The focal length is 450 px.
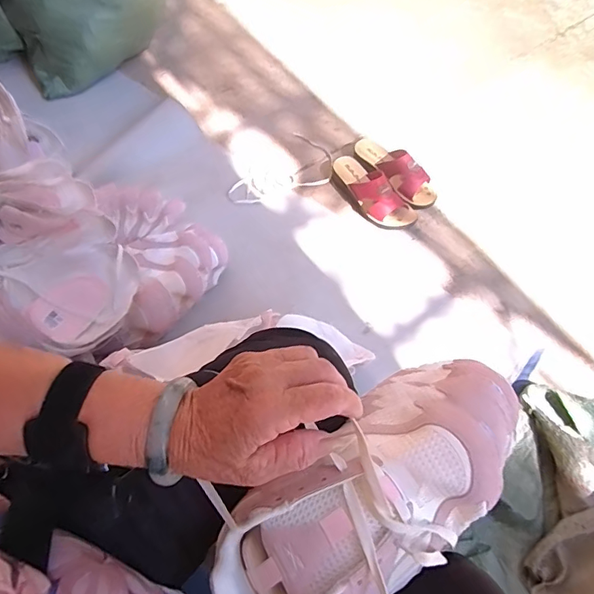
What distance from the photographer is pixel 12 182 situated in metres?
0.68

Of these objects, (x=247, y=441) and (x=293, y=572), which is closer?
(x=247, y=441)

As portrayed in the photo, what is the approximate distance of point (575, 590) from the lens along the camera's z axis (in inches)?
24.96

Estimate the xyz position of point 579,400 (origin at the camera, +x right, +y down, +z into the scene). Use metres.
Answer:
(0.511, 0.188, 0.822)

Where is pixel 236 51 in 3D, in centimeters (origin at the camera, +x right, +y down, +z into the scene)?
(-16.3, -66.1, 122.4)

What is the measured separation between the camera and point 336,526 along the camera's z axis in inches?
11.61

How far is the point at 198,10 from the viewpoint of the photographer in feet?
4.35

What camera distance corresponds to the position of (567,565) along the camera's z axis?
660 mm

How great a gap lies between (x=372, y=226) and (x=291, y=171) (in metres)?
0.23

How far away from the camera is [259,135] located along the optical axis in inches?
43.68

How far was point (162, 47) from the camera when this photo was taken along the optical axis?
126.5 cm

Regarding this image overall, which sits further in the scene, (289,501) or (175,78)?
(175,78)

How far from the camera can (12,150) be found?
2.719ft

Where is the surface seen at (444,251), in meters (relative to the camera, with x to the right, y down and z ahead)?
(0.313, -0.096, 0.967)

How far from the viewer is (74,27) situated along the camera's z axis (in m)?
1.02

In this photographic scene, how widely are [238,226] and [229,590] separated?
2.539ft

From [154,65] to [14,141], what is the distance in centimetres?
50.6

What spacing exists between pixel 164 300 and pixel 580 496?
735 millimetres

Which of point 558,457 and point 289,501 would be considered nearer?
point 289,501

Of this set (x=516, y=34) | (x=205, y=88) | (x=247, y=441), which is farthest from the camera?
(x=516, y=34)

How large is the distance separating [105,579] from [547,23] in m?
1.70

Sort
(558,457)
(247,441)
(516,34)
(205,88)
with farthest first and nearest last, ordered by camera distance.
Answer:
1. (516,34)
2. (205,88)
3. (558,457)
4. (247,441)

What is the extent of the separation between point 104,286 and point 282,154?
55.9 centimetres
